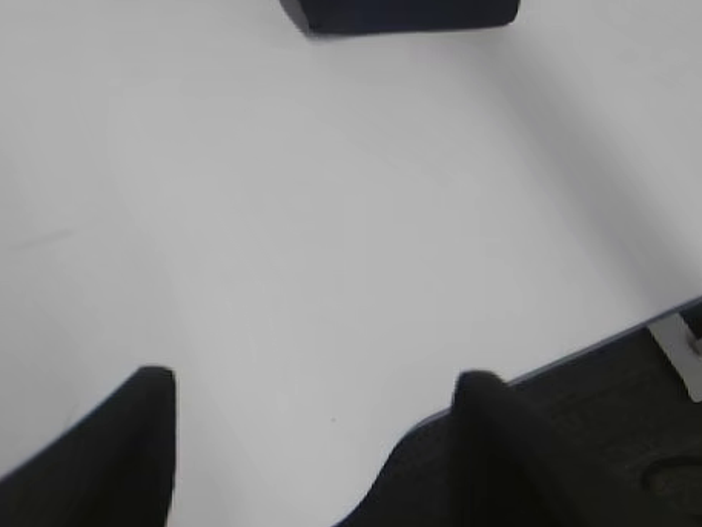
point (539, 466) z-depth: 9 cm
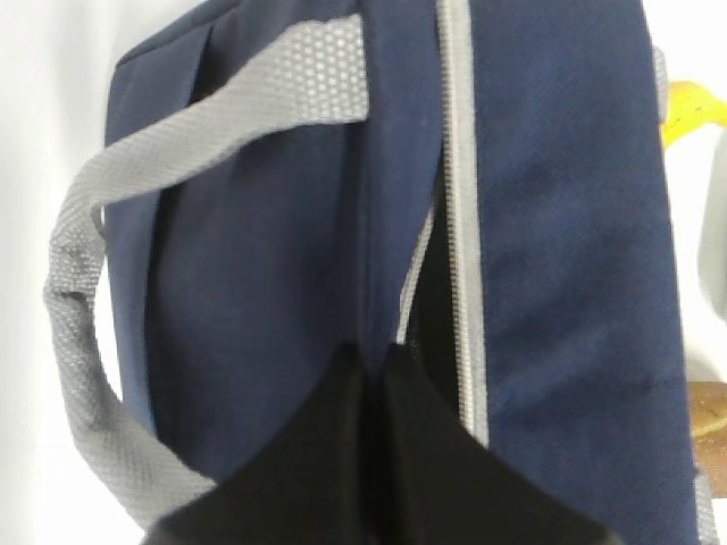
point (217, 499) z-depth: 6 cm
